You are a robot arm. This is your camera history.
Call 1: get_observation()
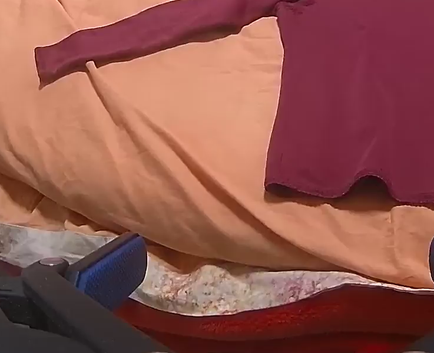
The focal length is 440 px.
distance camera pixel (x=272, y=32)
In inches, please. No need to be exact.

24

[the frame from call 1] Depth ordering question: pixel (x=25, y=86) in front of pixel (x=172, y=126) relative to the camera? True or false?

False.

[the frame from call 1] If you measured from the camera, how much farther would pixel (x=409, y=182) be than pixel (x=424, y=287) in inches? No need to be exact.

2

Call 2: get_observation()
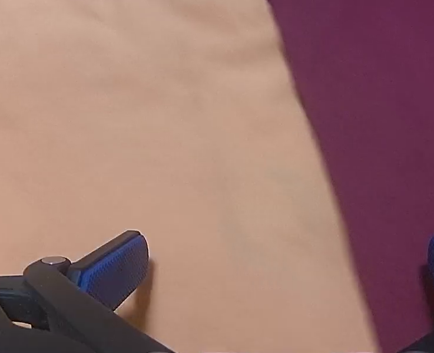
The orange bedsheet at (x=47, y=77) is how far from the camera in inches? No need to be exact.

9

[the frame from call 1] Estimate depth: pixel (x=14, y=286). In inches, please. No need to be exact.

4

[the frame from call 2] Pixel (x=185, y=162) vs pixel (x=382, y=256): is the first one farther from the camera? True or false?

True.

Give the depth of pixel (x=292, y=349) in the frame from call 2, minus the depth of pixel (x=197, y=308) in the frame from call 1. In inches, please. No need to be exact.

-11

